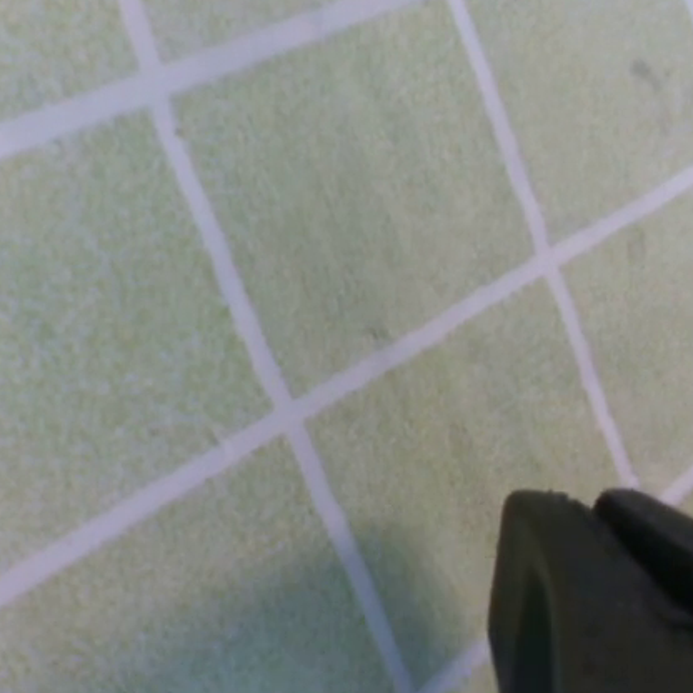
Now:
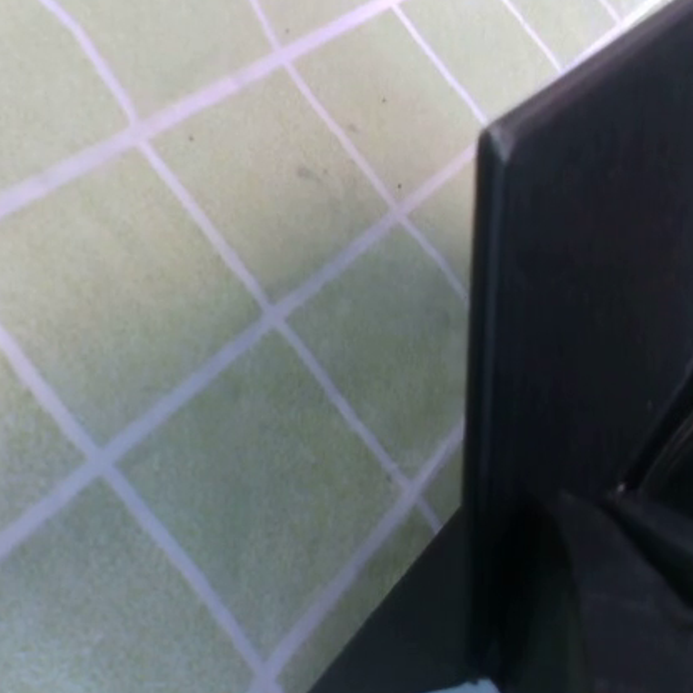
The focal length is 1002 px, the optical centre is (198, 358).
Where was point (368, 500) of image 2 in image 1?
hidden
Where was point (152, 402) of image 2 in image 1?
[370, 351]
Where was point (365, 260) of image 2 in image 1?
[681, 205]
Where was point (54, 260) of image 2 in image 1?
[299, 138]
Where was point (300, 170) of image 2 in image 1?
[637, 66]
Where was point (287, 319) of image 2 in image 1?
[562, 267]
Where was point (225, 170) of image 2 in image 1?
[546, 48]
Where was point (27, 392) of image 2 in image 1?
[224, 311]
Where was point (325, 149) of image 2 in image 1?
[678, 40]
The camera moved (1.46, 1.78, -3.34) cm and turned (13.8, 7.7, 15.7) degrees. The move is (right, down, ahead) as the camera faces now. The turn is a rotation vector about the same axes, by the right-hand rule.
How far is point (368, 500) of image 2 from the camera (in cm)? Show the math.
Same point in image 1: hidden, so can't triangulate
Depth ~ 17.0 cm
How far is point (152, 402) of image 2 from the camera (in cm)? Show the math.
Same point in image 1: (370, 351)
Lens distortion: small
Without the rotation = (370, 351) rotated by (-13.8, -7.7, -15.7) degrees = (262, 563)
Disparity in y = 563 - 402 = 161 px
Pixels from centre = 563 - 358 = 205 px
Depth = (focal length * move down - pixels from centre * move ahead) / disparity = (1002 * 1.78 - 205 * (-3.34)) / 161 = (1783.56 - (-684.7)) / 161 = 2468.26 / 161 = 15.3 cm
